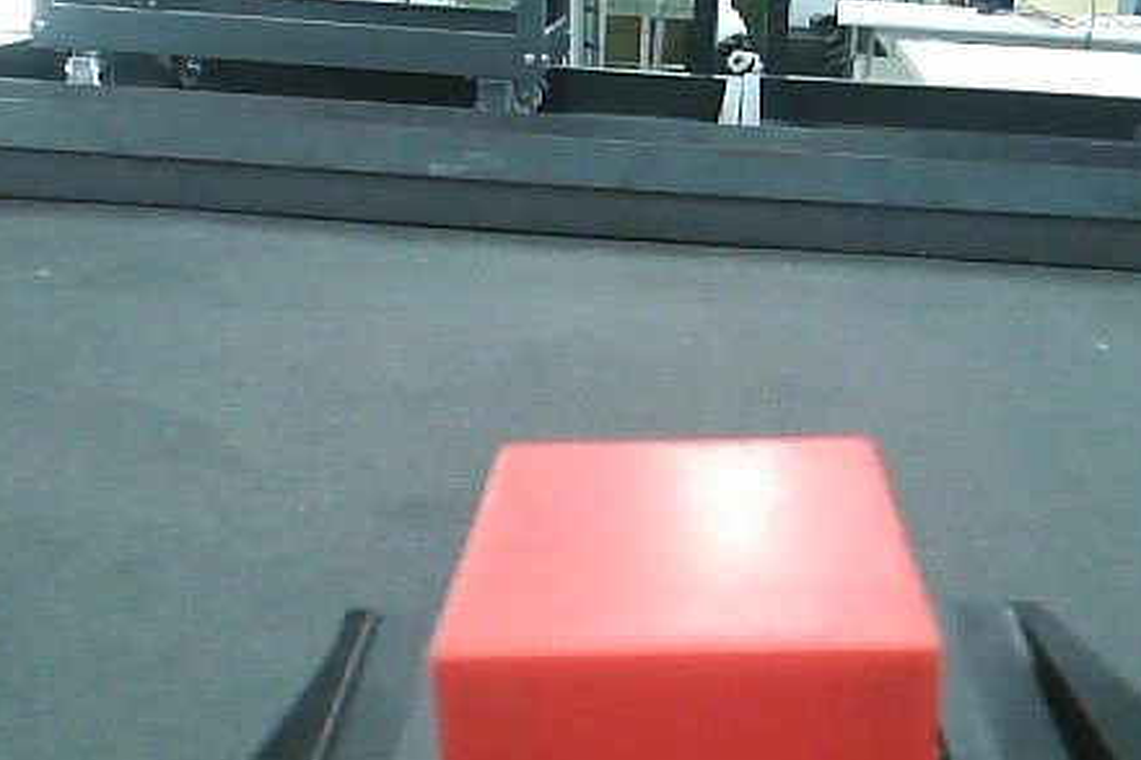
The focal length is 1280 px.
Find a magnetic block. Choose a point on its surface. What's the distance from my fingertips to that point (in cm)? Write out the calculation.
Where the fingertips would meet: at (677, 664), depth ~ 12.0 cm
Magnetic block: at (683, 722), depth ~ 8.3 cm
Forward = object depth - fingertip depth = 8.3 - 12.0 = -3.7 cm
Right of the fingertips ~ 0.0 cm
Down from the fingertips ~ -0.6 cm
Straight-line distance = sqrt(forward**2 + right**2 + down**2) = sqrt((-3.7)**2 + 0.0**2 + (-0.6)**2) = 3.7 cm
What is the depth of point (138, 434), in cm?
63.8
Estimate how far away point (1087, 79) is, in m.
2.069
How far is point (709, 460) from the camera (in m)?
0.108
